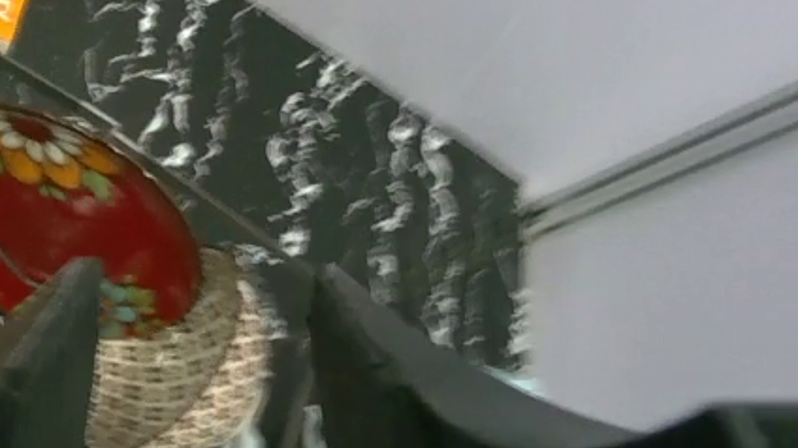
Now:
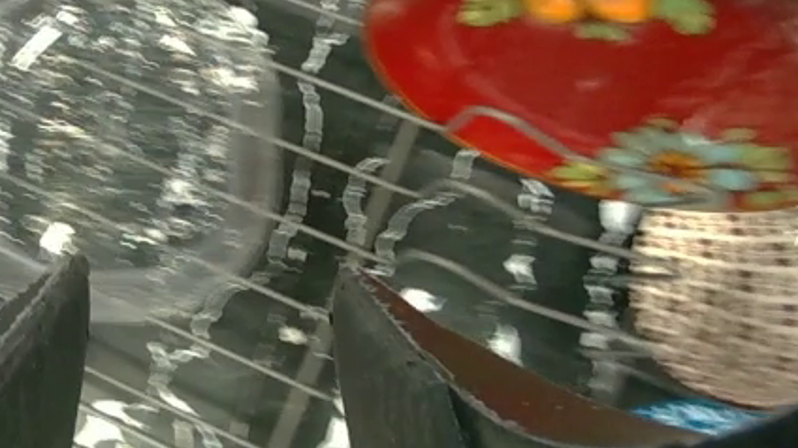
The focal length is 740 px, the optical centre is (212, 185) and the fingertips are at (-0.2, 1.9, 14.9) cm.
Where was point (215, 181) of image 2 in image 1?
out of view
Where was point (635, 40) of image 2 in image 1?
[72, 202]
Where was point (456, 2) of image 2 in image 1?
out of view
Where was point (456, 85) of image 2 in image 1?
out of view
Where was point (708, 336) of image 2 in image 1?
[108, 426]
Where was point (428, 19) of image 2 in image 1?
out of view
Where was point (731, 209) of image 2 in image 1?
[127, 337]
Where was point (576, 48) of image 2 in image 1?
[38, 202]
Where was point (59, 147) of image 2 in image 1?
out of view
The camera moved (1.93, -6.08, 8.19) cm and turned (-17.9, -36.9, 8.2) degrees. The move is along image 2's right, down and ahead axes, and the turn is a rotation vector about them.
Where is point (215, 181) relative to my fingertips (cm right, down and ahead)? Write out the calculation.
Same point in image 1: out of view, so can't triangulate
Depth ≈ 33.9 cm
Right of the camera = (x - centre x) × depth / focal length = (215 - 212) × 33.9 / 740 = 0.1 cm
Down from the camera = (y - centre y) × depth / focal length = (181 - 185) × 33.9 / 740 = -0.2 cm
From the fingertips = (right, down, depth) - fingertips = (0.1, -0.2, 33.9) - (-0.2, 1.9, 14.9) = (0.3, -2.1, 19.0) cm
Is that point where the fingertips would close? no
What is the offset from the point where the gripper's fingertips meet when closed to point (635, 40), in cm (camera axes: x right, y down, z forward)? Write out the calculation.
Same point in image 1: (72, 202)
Lens distortion: small
Without the rotation = (72, 202) rotated by (17.9, 36.9, -8.2) degrees = (569, -70)
Shift in y = -70 - 40 = -110 px
Pixels from centre = -70 - 185 = -255 px
Depth = (focal length × move down - pixels from centre × move ahead) / shift = (740 × (-6.08) - (-255) × 8.19) / (-110) = (-4499.2 - (-2088.45)) / (-110) = -2410.75 / (-110) = 21.9 cm
Right of the camera ≈ 12.7 cm
Down from the camera ≈ -4.3 cm
From the fingertips = (right, down, depth) - fingertips = (12.7, -4.3, 21.9) - (-0.2, 1.9, 14.9) = (12.9, -6.2, 7.0) cm
Is that point where the fingertips would close? no
